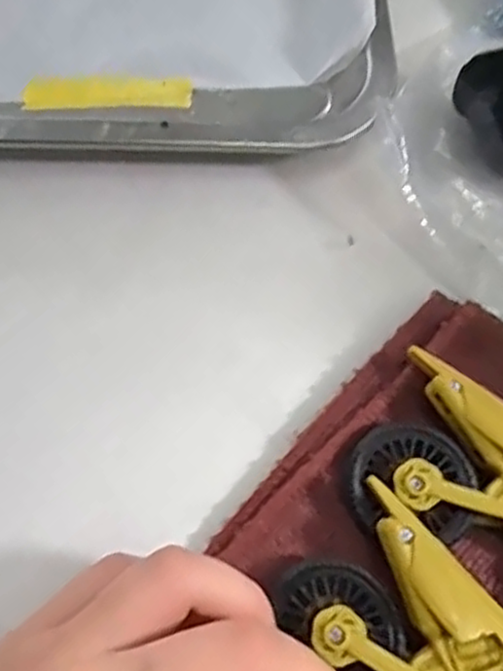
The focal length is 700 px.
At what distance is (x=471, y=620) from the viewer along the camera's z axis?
0.20 m

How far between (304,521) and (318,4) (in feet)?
0.73

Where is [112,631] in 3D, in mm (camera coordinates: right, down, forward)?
(-34, 72, 177)

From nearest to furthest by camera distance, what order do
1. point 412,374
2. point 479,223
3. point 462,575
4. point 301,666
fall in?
point 301,666 < point 462,575 < point 412,374 < point 479,223

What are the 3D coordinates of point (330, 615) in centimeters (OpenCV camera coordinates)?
(2.1, 7.5, 20.3)

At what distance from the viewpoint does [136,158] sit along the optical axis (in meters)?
0.26

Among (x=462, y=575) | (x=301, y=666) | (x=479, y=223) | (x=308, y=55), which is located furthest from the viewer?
(x=308, y=55)

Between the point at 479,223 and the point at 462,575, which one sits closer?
the point at 462,575

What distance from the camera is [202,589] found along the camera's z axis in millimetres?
186

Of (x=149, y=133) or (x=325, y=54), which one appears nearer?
(x=149, y=133)

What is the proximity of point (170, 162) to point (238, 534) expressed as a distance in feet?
0.45

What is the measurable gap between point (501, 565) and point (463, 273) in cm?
9.8

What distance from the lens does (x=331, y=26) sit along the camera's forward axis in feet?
0.99

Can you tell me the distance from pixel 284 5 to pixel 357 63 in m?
0.05

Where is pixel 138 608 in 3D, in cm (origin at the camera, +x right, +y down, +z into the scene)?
(-2.8, 6.7, 18.0)

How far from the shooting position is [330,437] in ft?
0.77

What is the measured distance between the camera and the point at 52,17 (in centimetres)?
30.3

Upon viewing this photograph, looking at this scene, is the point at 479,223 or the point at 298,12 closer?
the point at 479,223

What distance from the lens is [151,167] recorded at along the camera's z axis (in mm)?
267

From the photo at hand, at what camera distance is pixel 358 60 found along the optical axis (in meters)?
0.28

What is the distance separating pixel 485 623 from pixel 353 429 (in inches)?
2.50

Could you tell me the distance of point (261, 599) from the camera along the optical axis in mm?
194
